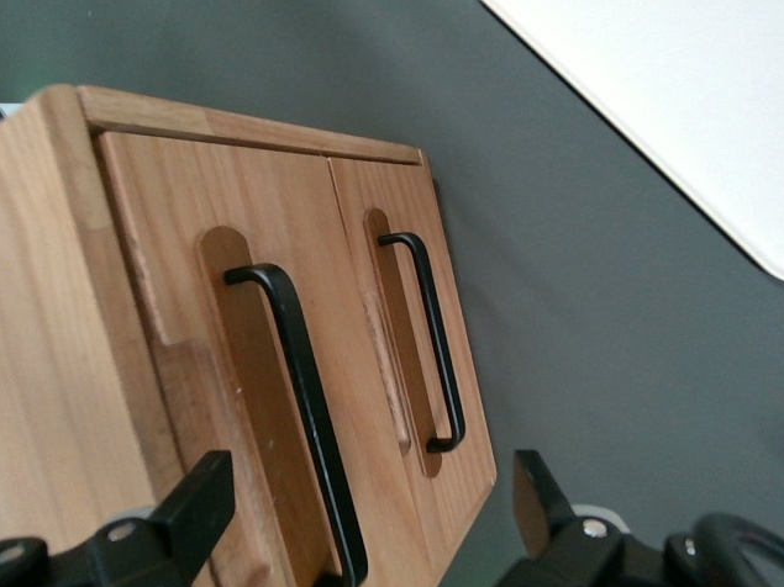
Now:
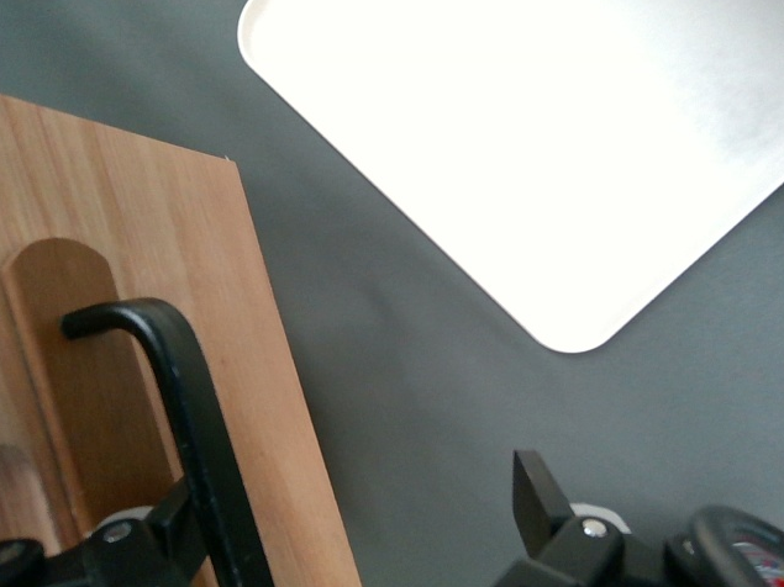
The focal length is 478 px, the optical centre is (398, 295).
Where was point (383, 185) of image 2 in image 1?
[611, 109]
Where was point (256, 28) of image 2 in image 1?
out of view
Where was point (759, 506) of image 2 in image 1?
out of view
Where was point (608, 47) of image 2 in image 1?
out of view
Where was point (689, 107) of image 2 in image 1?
out of view
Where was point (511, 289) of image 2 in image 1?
[749, 217]
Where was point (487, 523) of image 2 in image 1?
[685, 449]
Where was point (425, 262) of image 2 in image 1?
[649, 188]
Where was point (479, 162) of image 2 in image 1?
[730, 81]
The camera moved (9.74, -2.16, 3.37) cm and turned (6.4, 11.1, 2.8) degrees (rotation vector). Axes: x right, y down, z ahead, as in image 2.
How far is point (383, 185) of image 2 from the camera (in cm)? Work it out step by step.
In image 1: (611, 109)
Lens distortion: small
Corrected for the turn = (611, 109) rotated by (-6.4, -11.1, -2.8) degrees = (495, 170)
Shift in x = 495 - 383 = 112 px
Pixels from centre = 495 - 398 = 97 px
Depth = (focal length · move right - pixels from centre · move ahead) / shift = (478 · 9.74 - 97 · 3.37) / 112 = (4655.72 - 326.89) / 112 = 4328.83 / 112 = 38.7 cm
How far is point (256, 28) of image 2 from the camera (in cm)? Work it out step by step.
In image 1: out of view, so can't triangulate
Depth by eye ≈ 38.9 cm
